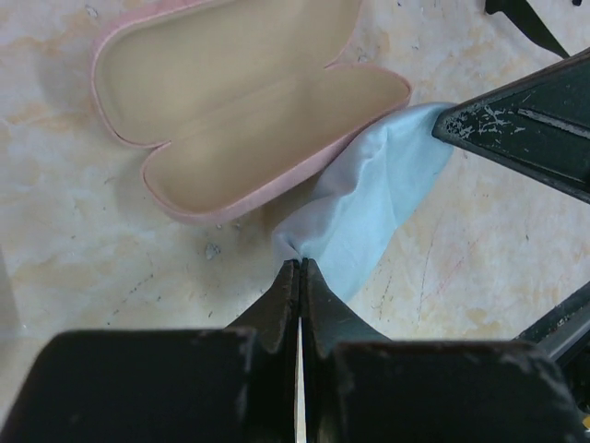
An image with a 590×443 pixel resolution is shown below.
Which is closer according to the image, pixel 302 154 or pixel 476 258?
pixel 302 154

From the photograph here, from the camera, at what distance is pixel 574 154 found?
151mm

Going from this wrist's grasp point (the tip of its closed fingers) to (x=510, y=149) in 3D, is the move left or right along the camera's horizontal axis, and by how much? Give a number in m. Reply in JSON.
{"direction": "right", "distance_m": 0.095}

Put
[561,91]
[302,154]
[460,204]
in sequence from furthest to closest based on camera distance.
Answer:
[460,204] → [302,154] → [561,91]

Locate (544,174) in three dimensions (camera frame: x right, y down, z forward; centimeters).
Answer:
(10.7, -2.1, 15.6)

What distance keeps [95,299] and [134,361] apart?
16.0 centimetres

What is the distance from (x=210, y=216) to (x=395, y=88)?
0.136 m

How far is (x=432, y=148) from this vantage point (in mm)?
182

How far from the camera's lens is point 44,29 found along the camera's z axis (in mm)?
161

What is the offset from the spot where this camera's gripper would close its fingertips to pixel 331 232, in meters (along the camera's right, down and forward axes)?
(0.013, -0.015, 0.006)

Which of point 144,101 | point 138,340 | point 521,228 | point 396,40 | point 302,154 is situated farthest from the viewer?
point 521,228

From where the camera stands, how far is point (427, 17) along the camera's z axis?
0.952ft

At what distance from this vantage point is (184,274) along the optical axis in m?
0.189

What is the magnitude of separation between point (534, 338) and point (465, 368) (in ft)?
1.371

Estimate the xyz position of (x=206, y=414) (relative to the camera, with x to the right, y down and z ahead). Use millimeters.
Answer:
(-8, 16, 30)

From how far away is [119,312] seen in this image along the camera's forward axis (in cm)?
17.3

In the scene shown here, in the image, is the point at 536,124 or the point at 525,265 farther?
the point at 525,265

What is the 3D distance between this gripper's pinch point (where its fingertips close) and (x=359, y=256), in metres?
0.038

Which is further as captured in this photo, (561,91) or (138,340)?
(561,91)

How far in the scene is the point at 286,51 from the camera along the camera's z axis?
210 millimetres

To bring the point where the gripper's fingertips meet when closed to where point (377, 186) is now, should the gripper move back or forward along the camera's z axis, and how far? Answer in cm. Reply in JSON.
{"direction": "forward", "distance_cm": 2.4}

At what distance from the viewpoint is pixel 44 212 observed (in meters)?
0.159

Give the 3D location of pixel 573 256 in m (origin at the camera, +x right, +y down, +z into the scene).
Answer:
(0.310, 0.038, 0.402)

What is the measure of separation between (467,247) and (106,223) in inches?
10.80

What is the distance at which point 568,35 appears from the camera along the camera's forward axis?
0.409 meters

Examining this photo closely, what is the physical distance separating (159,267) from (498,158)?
17.2 centimetres
